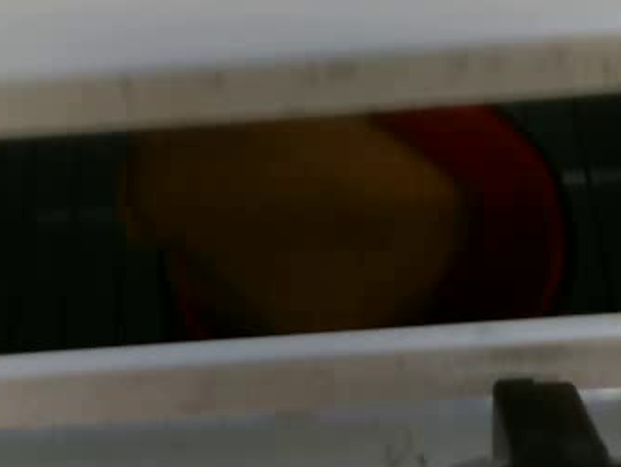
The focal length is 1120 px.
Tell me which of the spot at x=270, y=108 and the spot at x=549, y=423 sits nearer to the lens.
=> spot at x=549, y=423
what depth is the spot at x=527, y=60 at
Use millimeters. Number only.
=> 208
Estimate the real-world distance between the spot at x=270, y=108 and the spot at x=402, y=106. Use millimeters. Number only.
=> 25
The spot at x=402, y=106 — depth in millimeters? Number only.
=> 216
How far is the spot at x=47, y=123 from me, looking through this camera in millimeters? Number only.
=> 218
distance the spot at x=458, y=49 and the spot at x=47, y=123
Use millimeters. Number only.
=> 80
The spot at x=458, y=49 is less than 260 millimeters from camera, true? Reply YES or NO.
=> YES
